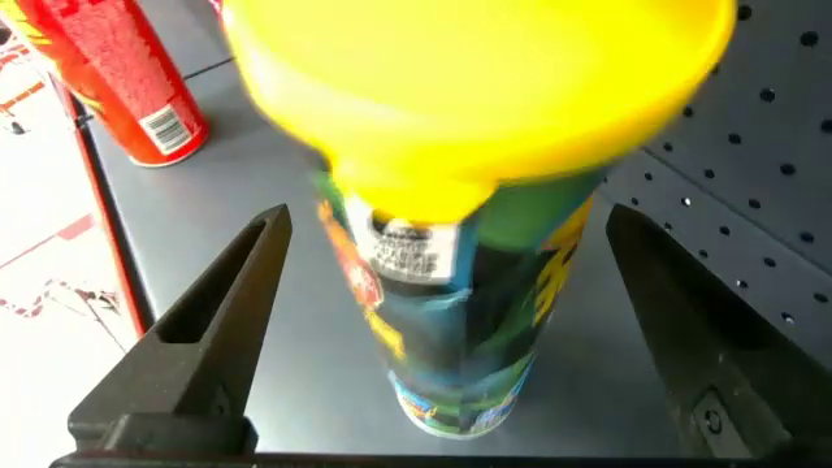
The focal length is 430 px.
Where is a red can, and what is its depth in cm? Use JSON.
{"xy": [91, 34], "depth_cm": 25.2}
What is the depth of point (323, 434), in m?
0.217
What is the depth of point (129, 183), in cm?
32.4
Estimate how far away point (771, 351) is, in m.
0.076
